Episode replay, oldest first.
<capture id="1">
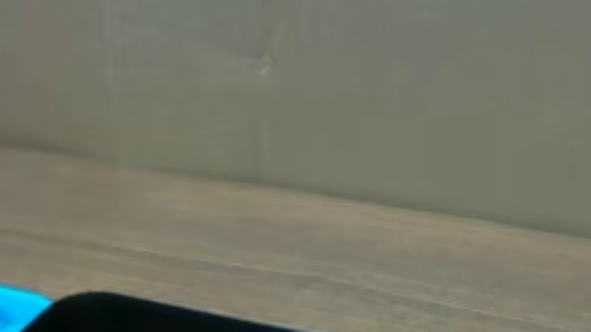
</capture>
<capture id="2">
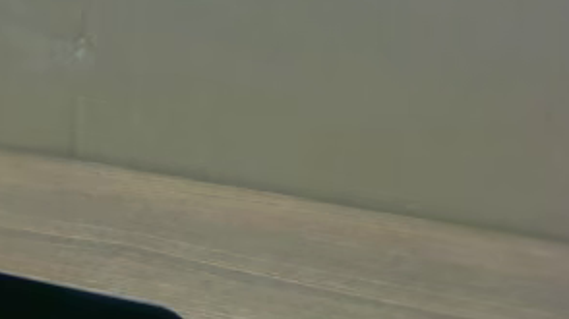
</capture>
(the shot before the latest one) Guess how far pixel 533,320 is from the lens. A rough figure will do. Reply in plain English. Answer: In camera coordinates, pixel 533,320 has a depth of 0.46 meters.
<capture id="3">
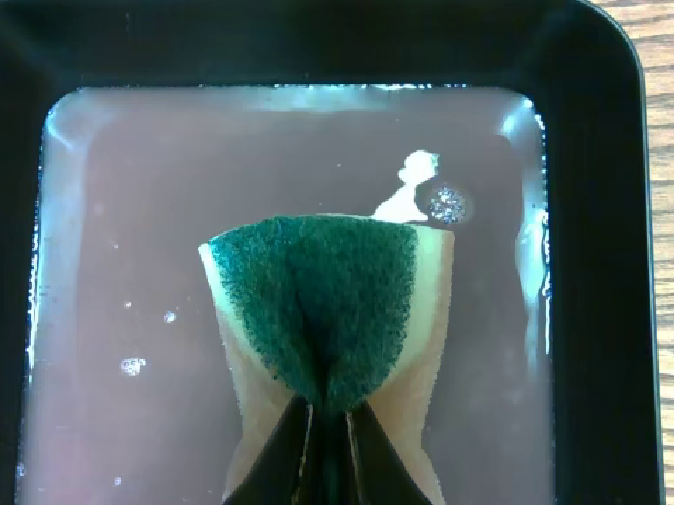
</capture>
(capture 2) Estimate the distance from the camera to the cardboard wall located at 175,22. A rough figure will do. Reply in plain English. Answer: The distance from the camera to the cardboard wall located at 175,22 comes out to 0.57 meters.
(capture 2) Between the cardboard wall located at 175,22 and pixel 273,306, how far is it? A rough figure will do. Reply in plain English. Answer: The 3D distance between pixel 273,306 and the cardboard wall located at 175,22 comes to 0.28 meters.
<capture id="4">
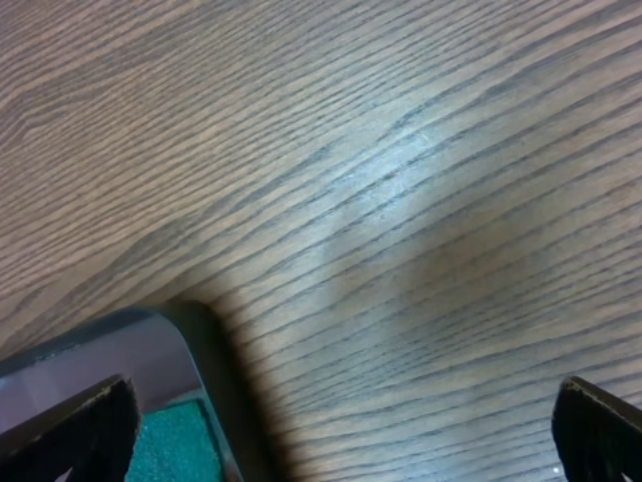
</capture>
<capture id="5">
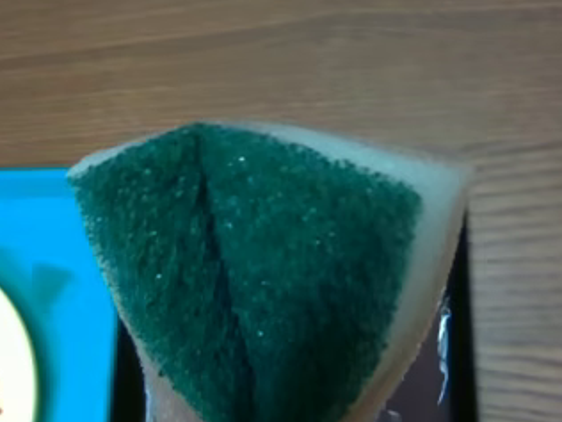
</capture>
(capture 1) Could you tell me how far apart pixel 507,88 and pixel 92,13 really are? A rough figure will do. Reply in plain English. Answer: Measured in 3D, the distance from pixel 507,88 to pixel 92,13 is 0.38 meters.
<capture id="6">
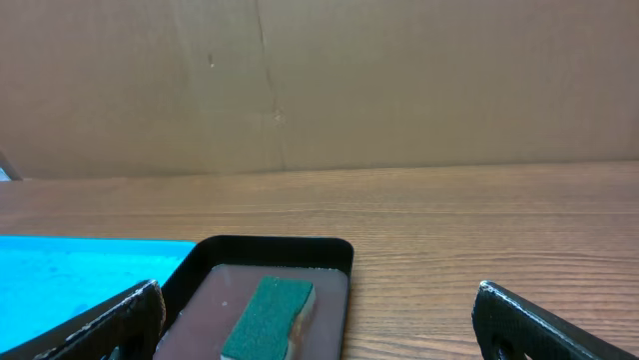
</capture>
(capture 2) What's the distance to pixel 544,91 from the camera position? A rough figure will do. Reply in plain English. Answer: Seen from the camera, pixel 544,91 lies at a depth of 0.60 meters.
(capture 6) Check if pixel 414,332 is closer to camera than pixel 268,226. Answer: yes
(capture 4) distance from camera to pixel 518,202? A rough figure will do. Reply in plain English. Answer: The depth of pixel 518,202 is 0.19 meters.
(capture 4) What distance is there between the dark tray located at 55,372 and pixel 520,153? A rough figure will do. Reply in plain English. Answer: The straight-line distance between the dark tray located at 55,372 and pixel 520,153 is 0.28 meters.
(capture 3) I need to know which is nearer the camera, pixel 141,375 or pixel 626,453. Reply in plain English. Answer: Between pixel 626,453 and pixel 141,375, the nearer to the camera turns out to be pixel 626,453.
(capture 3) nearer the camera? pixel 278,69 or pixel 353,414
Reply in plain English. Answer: Comparing pixel 278,69 and pixel 353,414, the smaller distance from the camera belongs to pixel 353,414.
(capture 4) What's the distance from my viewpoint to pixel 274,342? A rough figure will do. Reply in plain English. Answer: Seen from the camera, pixel 274,342 lies at a depth of 0.23 meters.
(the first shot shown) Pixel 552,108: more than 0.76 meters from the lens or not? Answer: no
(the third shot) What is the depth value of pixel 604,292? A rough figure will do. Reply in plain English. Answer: The distance between the lens and pixel 604,292 is 0.12 meters.
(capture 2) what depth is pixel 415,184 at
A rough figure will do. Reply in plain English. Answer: The range from the camera to pixel 415,184 is 0.63 meters.
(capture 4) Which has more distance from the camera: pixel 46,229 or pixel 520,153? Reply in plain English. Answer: Between pixel 520,153 and pixel 46,229, the more distant from the lens is pixel 46,229.
